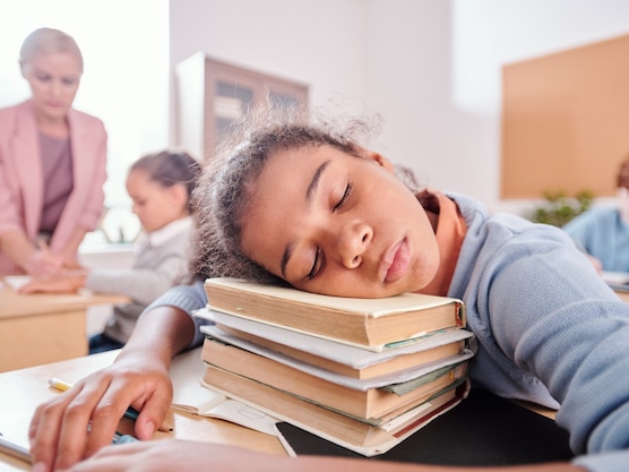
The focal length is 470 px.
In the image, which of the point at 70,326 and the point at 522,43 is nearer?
the point at 70,326

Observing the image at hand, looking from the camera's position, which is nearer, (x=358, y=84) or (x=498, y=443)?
(x=498, y=443)

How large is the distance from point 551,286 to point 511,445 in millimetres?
143

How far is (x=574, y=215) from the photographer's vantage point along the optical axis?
2.87 m

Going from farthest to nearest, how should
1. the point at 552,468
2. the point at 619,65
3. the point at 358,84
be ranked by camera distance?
the point at 619,65, the point at 358,84, the point at 552,468

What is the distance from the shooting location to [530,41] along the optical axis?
311 cm

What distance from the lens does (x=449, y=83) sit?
11.4ft

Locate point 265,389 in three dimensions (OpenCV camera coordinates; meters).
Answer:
(-0.05, 0.15, 0.46)

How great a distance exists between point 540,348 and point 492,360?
0.39ft

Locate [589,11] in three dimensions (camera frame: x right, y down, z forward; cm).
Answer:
(170, -138, 286)

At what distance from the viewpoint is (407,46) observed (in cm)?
336

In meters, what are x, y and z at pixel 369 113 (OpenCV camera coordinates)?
(0.11, -0.24, 0.92)

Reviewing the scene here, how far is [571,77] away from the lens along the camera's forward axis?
2.95 metres

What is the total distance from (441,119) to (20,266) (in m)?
3.26

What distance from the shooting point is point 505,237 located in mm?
540

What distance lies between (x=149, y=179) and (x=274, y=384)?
1.90 ft

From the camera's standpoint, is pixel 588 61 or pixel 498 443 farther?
pixel 588 61

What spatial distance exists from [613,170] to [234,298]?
3.04 meters

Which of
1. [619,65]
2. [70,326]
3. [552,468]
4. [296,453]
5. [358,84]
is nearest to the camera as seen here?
[552,468]

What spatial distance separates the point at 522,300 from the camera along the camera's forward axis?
0.44m

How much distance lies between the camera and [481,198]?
11.0ft

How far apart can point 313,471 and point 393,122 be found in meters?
3.63

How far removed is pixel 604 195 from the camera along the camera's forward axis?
9.38 ft
